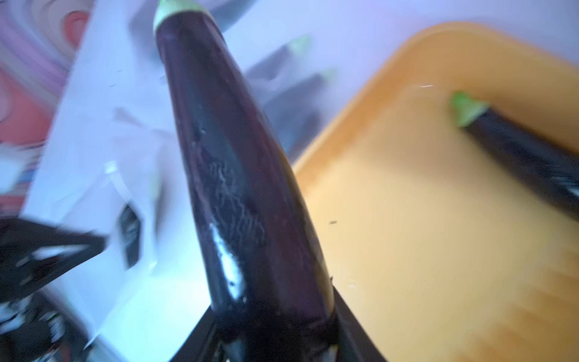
How far away from the viewer does the point at <515, 169> sit?
About 193 mm from the camera.

How far away from the viewer does the point at <169, 237> sit?
About 345 mm from the camera.

How far away from the viewer does the point at <324, 87> sit?
About 288 mm from the camera.

How far away from the viewer does the point at <71, 287> sit?
About 406 mm from the camera.

